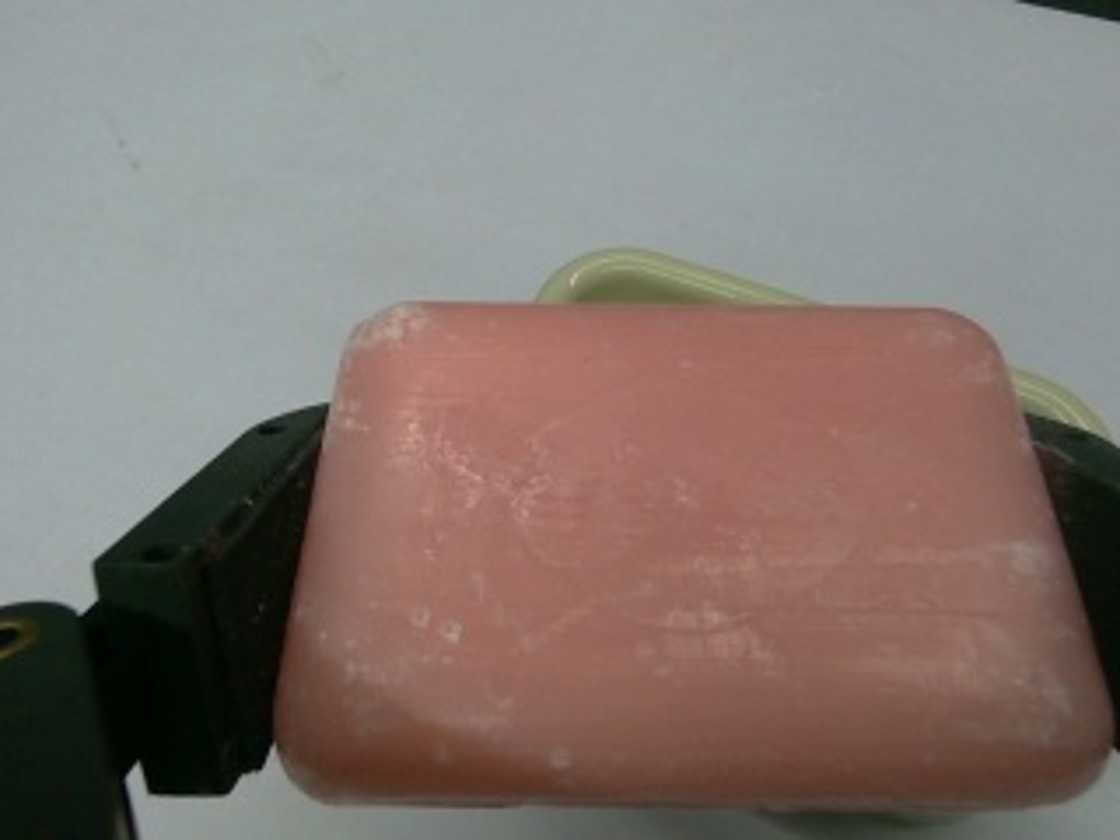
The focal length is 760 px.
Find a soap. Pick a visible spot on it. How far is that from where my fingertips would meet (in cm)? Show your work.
Where the fingertips would meet: at (657, 463), depth ≈ 11.2 cm
Soap: at (687, 586), depth ≈ 6.8 cm
Ahead = object depth − fingertip depth = 6.8 − 11.2 = -4.4 cm
Right of the fingertips ≈ -0.1 cm
Down from the fingertips ≈ 0.8 cm
Distance = √(ahead² + right² + down²) = √((-4.4)² + (-0.1)² + 0.8²) = 4.5 cm
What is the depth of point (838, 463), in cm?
7.4
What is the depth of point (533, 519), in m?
0.071
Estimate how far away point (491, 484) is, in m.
0.073
